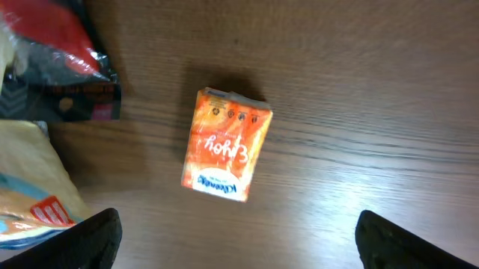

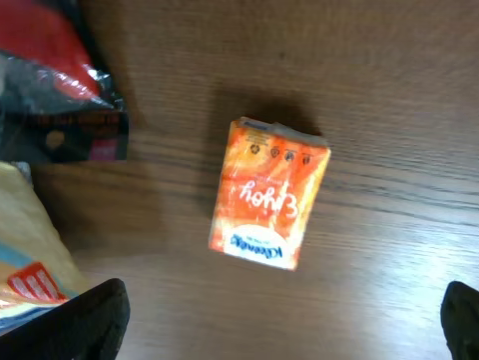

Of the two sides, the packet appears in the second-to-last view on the left.
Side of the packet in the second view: left.
